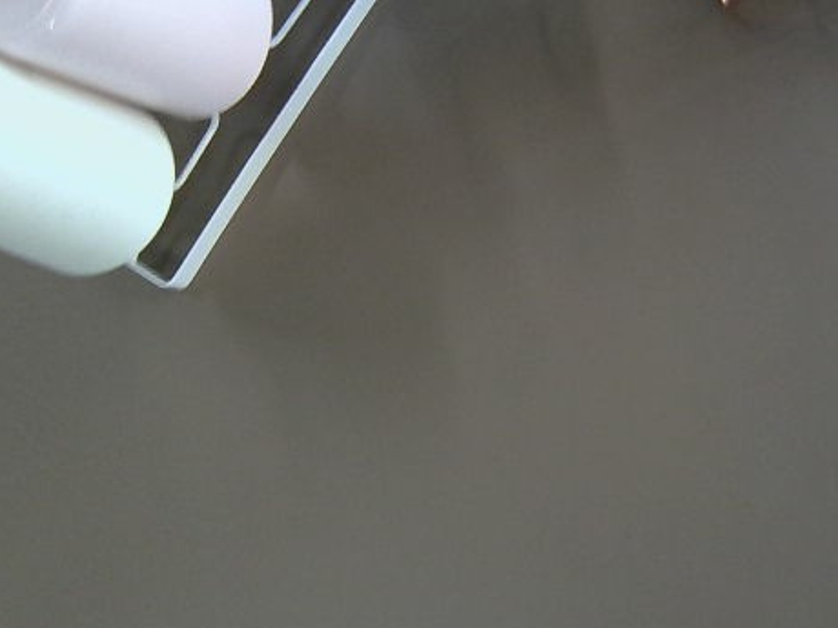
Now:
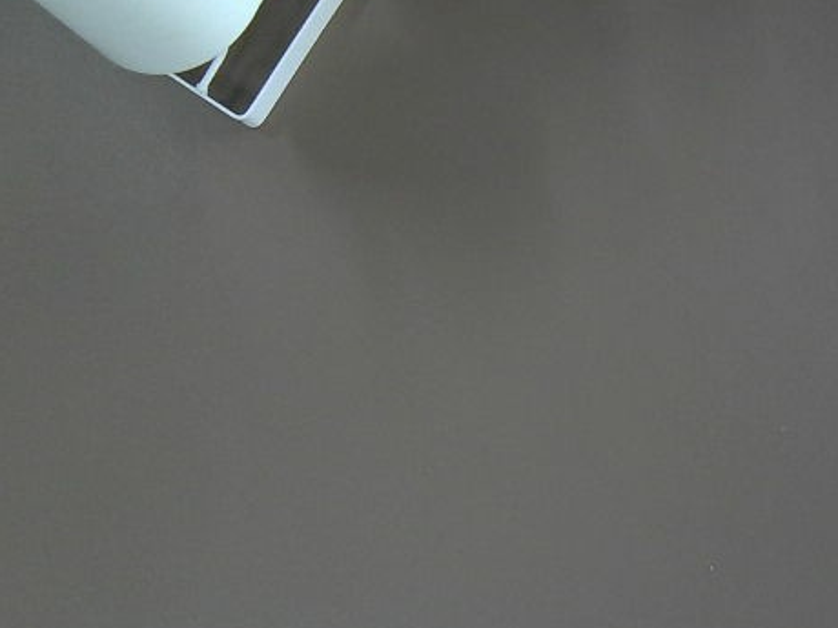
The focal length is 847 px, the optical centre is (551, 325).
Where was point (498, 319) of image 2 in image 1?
[400, 463]
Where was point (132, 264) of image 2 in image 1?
[72, 415]
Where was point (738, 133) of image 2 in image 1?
[610, 293]
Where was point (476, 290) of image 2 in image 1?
[380, 436]
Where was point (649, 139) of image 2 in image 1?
[532, 299]
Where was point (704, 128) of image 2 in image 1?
[580, 289]
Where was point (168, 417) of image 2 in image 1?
[106, 555]
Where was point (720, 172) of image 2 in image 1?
[595, 328]
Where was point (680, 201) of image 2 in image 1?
[560, 354]
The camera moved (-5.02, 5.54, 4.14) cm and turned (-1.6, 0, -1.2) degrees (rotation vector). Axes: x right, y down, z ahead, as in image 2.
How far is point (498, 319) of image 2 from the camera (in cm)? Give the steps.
Same point in image 1: (400, 463)
Lens distortion: small
Corrected for the turn = (400, 463) rotated by (1.6, 0, 1.2) degrees = (398, 436)
Shift in y = 436 - 319 = 117 px
Pixels from centre = 436 - 325 = 111 px
Depth = (focal length * move down - pixels from centre * move ahead) / shift = (847 * 5.54 - 111 * 4.14) / 117 = (4692.38 - 459.54) / 117 = 4232.84 / 117 = 36.2 cm
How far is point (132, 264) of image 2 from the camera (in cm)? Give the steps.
Same point in image 1: (72, 415)
Lens distortion: small
Corrected for the turn = (72, 415) rotated by (1.6, 0, 1.2) degrees = (72, 381)
Shift in y = 381 - 264 = 117 px
Pixels from centre = 381 - 325 = 56 px
Depth = (focal length * move down - pixels from centre * move ahead) / shift = (847 * 5.54 - 56 * 4.14) / 117 = (4692.38 - 231.84) / 117 = 4460.54 / 117 = 38.1 cm
